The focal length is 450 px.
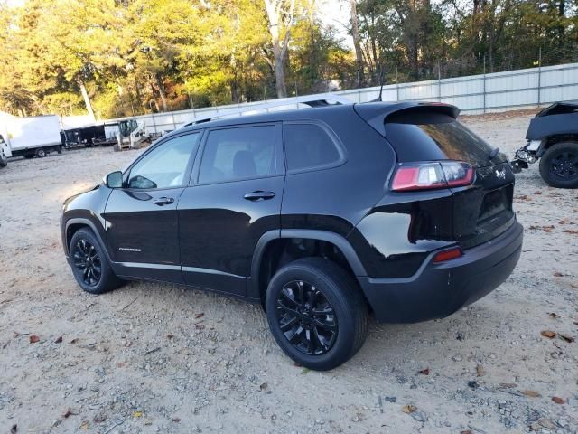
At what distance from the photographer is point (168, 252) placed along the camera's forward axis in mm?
4012

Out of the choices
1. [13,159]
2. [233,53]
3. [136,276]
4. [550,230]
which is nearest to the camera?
[136,276]

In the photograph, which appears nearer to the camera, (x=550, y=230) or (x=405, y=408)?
(x=405, y=408)

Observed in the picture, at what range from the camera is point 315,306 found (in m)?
3.09

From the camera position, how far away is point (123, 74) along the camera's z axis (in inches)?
1565

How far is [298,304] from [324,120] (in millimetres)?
1281

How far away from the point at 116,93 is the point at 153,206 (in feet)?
156

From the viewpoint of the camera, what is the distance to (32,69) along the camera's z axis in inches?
1478

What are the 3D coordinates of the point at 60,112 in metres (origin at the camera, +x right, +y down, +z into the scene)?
(-27.12, -12.41, 54.09)

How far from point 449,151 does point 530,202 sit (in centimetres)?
494

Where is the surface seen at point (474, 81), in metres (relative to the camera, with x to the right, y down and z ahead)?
(10.43, -7.59, 25.56)

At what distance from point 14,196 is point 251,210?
12.8 meters

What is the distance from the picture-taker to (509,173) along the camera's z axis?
10.9ft

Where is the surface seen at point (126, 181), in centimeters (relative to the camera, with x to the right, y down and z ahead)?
(-157, -35, 440)

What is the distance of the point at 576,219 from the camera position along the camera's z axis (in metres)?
6.00

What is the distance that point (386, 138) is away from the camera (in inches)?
113

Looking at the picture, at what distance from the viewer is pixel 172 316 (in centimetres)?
432

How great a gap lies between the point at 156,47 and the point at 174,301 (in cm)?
3539

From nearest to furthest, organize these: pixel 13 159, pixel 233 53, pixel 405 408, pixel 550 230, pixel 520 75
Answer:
1. pixel 405 408
2. pixel 550 230
3. pixel 520 75
4. pixel 13 159
5. pixel 233 53

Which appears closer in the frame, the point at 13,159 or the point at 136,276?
the point at 136,276

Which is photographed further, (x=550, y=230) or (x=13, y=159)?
(x=13, y=159)

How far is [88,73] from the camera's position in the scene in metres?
40.0

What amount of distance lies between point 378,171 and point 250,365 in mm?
1718
